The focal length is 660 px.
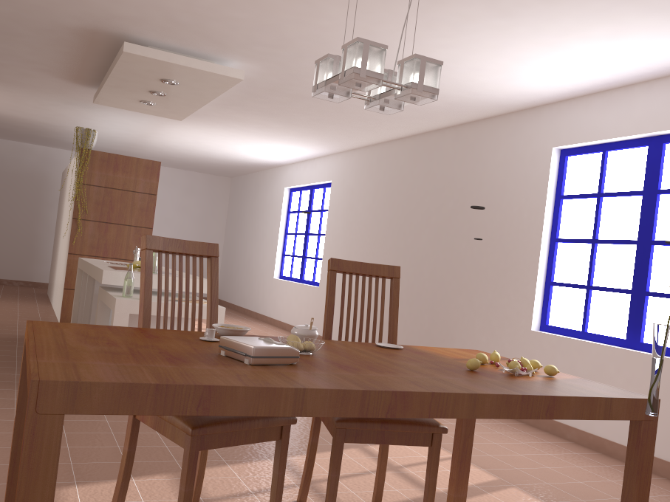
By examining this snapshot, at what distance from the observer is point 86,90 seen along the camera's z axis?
665 centimetres

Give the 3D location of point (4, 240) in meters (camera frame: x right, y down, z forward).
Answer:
(-5.72, -0.19, 11.24)

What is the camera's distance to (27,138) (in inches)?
422

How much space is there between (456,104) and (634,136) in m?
1.54

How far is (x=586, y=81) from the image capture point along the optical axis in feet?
15.0

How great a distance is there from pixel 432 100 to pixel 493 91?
322cm

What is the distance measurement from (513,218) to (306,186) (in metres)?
4.71

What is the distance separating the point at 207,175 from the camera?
12753 mm

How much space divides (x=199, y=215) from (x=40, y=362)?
11.5 meters

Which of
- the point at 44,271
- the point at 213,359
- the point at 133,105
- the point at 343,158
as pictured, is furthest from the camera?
the point at 44,271

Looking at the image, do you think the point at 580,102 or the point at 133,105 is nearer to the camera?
the point at 580,102

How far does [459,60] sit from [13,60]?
12.9 feet

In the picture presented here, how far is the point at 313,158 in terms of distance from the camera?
931 cm

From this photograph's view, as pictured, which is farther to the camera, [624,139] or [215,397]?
[624,139]

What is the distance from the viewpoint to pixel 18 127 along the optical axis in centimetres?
965

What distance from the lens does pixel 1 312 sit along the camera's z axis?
7.66 meters

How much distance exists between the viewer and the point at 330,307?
2.82 meters

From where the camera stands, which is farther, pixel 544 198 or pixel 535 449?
pixel 544 198

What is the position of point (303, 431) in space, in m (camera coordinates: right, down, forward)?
(-0.19, 1.10, 3.98)

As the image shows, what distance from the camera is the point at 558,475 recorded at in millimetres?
3705

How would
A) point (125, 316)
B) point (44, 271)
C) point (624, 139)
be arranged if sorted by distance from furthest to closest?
point (44, 271), point (624, 139), point (125, 316)

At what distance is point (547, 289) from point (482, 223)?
0.93m

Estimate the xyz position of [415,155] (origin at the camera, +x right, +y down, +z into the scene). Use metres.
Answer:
(0.85, -1.01, 6.92)
